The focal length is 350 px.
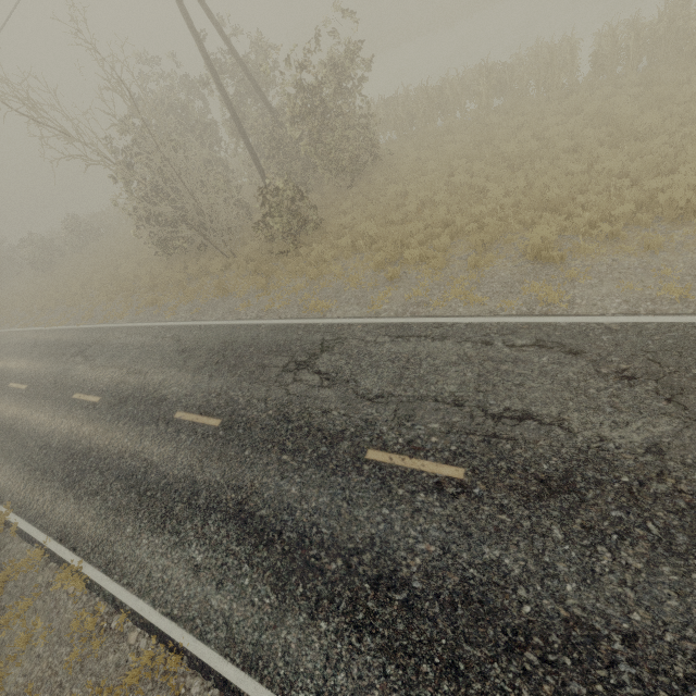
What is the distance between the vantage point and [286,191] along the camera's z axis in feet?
42.6

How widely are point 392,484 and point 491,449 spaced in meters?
1.75

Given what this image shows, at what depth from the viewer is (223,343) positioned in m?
11.1

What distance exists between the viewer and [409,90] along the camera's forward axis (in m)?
19.6

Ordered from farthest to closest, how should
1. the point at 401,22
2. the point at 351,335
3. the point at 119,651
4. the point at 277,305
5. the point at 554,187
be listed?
the point at 401,22, the point at 277,305, the point at 554,187, the point at 351,335, the point at 119,651

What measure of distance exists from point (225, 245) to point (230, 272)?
1.27 m

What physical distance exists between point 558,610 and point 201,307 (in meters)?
13.7

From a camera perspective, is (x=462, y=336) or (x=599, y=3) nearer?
(x=462, y=336)

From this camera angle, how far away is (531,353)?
6.71 meters

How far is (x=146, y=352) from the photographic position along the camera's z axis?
41.2 ft

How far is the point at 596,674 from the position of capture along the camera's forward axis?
378cm

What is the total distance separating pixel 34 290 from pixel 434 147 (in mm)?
29728

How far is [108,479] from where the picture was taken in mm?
8828

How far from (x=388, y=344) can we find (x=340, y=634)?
5476mm

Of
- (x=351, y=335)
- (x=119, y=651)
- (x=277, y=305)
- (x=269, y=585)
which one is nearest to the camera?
(x=269, y=585)

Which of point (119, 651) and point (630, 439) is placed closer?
point (630, 439)

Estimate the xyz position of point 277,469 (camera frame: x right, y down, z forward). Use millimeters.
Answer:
(-1423, 2459, 7059)

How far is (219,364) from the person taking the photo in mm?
10328

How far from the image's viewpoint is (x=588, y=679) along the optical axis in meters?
3.78

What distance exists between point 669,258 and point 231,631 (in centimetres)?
1078

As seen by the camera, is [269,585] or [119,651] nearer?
[269,585]

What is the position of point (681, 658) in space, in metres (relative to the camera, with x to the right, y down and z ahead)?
(3.47, 3.24, 3.63)
